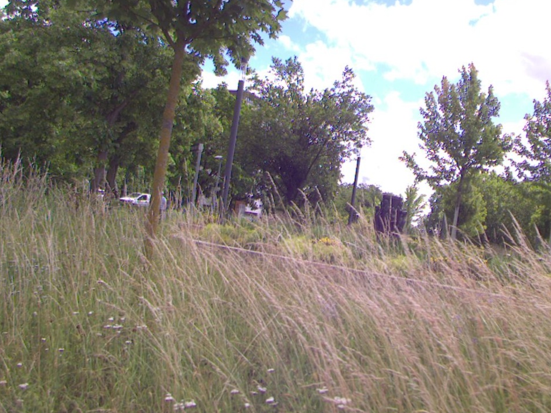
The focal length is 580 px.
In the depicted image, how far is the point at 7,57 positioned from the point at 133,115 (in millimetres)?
4308

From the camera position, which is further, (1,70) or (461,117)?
(1,70)

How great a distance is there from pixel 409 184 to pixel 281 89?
19.7 m

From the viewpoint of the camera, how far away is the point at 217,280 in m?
4.39

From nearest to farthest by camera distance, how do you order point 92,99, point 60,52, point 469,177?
1. point 469,177
2. point 60,52
3. point 92,99

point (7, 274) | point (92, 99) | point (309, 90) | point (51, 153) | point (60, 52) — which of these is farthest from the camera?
point (309, 90)

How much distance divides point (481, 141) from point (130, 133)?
13.9m

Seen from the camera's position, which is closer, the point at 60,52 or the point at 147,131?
the point at 60,52

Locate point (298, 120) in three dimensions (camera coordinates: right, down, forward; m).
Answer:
(1.47, -4.90, 34.07)

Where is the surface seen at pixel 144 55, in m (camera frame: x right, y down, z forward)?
(-4.88, -5.57, 23.11)

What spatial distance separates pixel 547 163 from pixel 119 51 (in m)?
15.4

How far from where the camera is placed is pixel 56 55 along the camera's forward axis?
20.2 meters

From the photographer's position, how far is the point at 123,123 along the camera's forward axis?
75.1 ft

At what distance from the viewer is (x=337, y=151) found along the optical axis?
3388 cm

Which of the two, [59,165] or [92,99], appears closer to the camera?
[92,99]

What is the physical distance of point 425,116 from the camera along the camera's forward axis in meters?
18.1

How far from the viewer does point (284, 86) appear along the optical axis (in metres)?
36.4

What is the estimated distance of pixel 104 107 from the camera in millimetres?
22133

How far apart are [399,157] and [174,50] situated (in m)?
13.2

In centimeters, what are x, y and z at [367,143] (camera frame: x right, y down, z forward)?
(631, -413, 3848)

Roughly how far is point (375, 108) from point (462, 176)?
54.3 ft

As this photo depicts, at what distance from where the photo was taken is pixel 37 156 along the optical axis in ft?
96.5

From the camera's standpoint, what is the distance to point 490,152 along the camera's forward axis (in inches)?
676
